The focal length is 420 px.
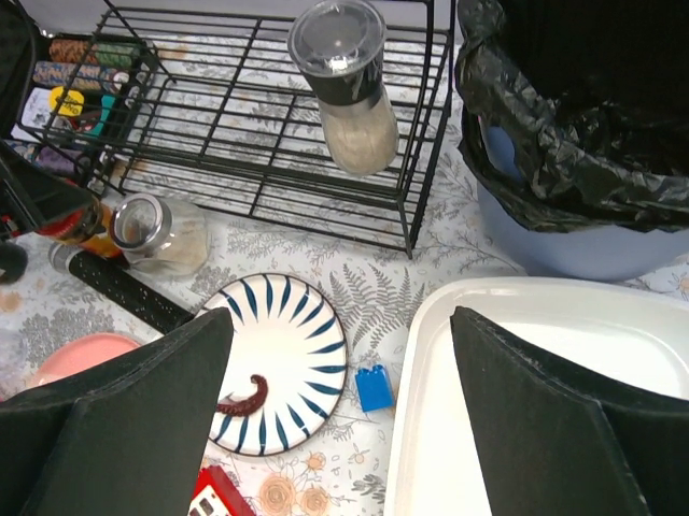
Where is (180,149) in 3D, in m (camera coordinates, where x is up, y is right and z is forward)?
(0.163, -0.238, 0.608)

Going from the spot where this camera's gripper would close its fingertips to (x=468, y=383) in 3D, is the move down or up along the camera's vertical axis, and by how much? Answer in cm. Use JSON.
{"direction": "down", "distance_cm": 1.8}

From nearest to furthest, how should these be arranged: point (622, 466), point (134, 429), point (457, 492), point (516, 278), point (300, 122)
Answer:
point (622, 466)
point (134, 429)
point (516, 278)
point (457, 492)
point (300, 122)

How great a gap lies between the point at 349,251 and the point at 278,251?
91 mm

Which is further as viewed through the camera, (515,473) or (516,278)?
(516,278)

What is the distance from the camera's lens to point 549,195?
0.244m

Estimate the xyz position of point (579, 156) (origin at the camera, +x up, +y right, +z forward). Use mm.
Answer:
(51, 114, 203)

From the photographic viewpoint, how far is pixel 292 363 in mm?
479

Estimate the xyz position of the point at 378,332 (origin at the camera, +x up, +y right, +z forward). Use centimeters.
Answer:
(-7.9, 3.8, 47.5)

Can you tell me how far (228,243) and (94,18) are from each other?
473 mm

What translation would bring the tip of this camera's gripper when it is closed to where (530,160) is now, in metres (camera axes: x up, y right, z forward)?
(0.074, 0.101, 0.077)

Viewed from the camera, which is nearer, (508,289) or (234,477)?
(508,289)

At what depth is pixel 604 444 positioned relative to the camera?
0.062m

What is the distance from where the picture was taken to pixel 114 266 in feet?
1.769

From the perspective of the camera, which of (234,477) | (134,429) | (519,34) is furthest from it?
(234,477)

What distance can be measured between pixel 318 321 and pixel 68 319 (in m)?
0.353

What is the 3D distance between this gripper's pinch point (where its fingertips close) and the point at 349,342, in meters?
0.337

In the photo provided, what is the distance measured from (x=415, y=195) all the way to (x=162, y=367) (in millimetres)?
449

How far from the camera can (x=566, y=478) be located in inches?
2.86

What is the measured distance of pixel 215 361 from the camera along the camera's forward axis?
132 millimetres

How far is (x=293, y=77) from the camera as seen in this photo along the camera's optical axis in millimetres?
603

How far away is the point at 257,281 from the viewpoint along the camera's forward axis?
512 mm

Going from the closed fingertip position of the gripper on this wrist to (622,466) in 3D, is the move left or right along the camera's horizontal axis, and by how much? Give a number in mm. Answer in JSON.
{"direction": "right", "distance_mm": 40}

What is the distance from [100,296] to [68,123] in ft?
0.939

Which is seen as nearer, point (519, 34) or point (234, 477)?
point (519, 34)

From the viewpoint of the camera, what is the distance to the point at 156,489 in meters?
0.091

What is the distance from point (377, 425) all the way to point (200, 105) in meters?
0.507
